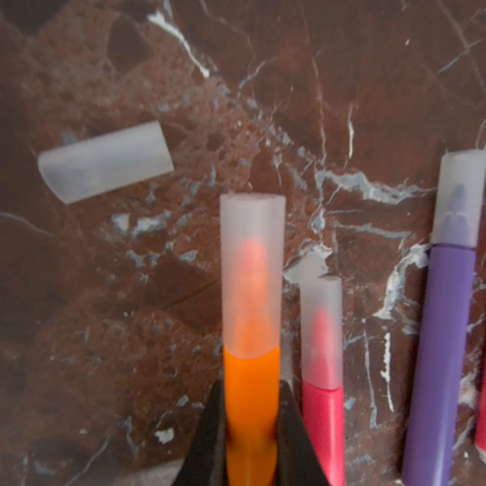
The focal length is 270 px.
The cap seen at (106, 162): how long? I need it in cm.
About 3.7 centimeters, I think.
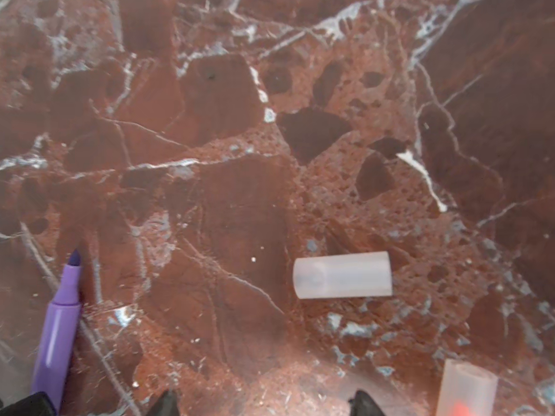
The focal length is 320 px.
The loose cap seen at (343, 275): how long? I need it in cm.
About 3.6 centimeters, I think.
